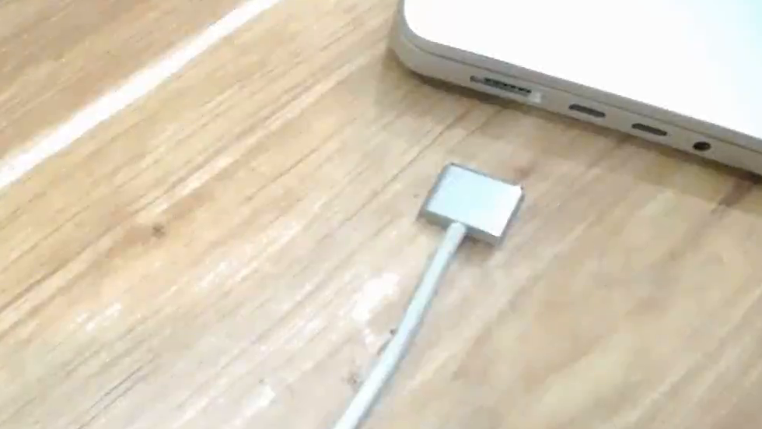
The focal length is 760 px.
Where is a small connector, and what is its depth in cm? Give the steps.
Pixel: (470, 199)
Edges: (434, 187), (512, 217)
Apparent size = sqrt((512 - 434)^2 + (217 - 187)^2) = 84 px
Physical size: about 1.8 cm
Distance from the camera = focal length * physical size / apparent size = 760 * 1.8 / 84 = 16.3 cm
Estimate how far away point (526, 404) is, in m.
0.151
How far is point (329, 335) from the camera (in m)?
0.152
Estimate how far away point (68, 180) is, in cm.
15.8
